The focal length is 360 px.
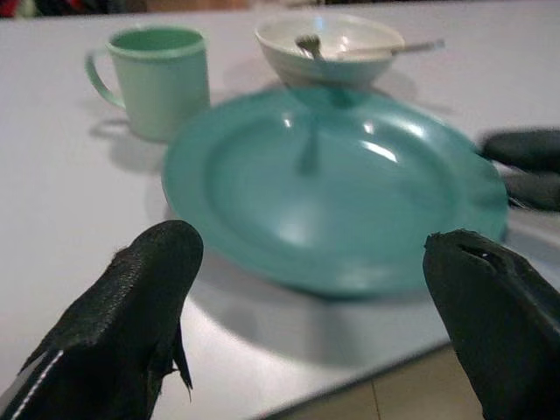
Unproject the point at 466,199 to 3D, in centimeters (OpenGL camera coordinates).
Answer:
(12.6, 0.8, -24.4)

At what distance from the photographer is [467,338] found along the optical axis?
7.9 cm

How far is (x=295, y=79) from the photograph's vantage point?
13.05 inches

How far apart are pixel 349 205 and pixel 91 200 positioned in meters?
0.184

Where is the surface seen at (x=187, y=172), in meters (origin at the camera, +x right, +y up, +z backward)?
(-0.065, 0.026, -0.243)

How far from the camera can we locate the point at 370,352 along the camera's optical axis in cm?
17.9

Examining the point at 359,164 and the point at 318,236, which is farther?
the point at 359,164

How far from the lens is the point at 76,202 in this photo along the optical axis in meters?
0.250

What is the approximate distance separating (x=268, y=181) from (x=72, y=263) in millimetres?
139

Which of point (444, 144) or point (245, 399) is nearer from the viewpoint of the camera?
point (245, 399)

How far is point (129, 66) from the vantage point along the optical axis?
0.892ft

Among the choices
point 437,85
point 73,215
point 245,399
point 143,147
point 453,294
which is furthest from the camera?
point 437,85

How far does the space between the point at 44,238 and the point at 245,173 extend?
139 millimetres

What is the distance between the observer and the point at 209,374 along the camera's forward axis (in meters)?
0.168

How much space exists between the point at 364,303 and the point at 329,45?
31.4 cm

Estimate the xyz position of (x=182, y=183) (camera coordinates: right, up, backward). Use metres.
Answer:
(-0.066, 0.018, -0.234)

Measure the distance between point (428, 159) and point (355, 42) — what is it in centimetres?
18.8

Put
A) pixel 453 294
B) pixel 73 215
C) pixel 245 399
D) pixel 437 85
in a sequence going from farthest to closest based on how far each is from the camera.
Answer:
pixel 437 85 → pixel 73 215 → pixel 245 399 → pixel 453 294

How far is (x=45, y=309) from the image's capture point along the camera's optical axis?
0.624 feet

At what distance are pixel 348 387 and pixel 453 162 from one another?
0.621ft

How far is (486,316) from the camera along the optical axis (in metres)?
0.073

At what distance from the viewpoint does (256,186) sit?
0.262 metres

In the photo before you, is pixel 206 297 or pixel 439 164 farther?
pixel 439 164
